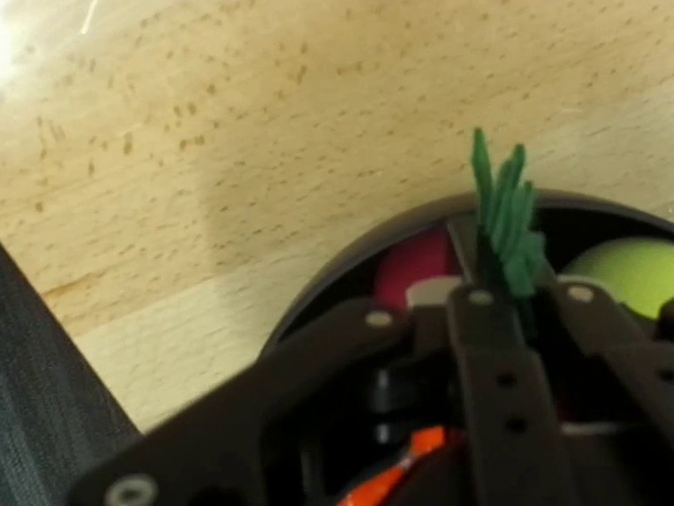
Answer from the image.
Judging by depth only, is pixel (103, 54) nearer to the viewer than pixel (476, 431)? Reply YES or NO.
Answer:
NO
Along the optical axis, what's the offset from pixel (385, 440) to pixel (276, 141), in m? Reply in plain English.
Answer:
Close to 0.120 m.
What depth does the camera see pixel (659, 142) at, in m? Reply in plain English.
Answer:
0.230 m, roughly.
is pixel (27, 218) behind pixel (665, 357) depth-wise
Reply YES or NO.
Answer:
YES
